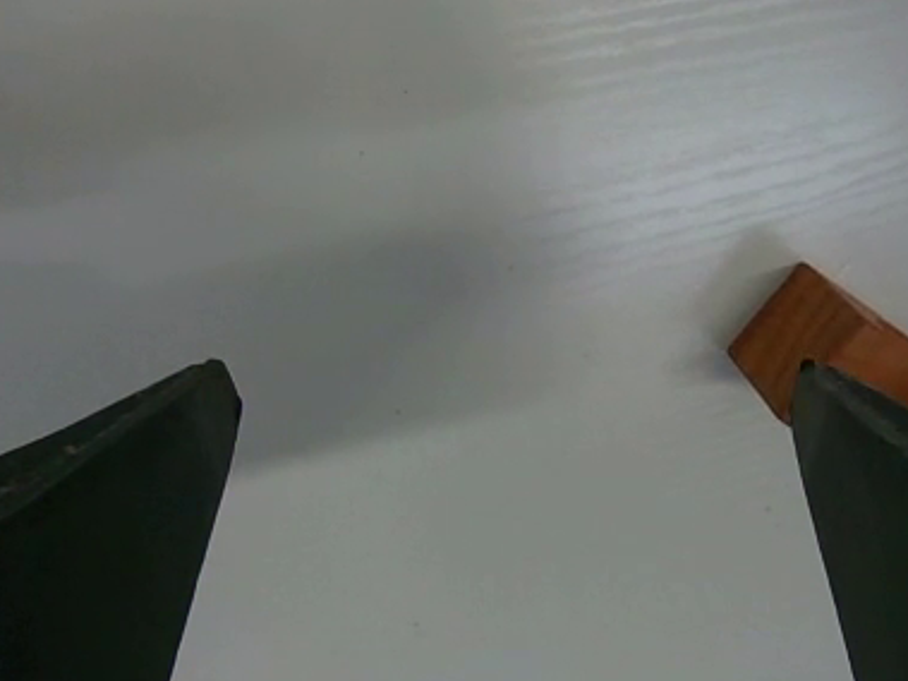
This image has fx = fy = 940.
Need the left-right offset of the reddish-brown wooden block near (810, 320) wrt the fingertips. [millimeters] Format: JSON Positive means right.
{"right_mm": 66}
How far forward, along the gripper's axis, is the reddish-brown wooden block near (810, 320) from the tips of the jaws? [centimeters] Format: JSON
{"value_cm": 4.6}
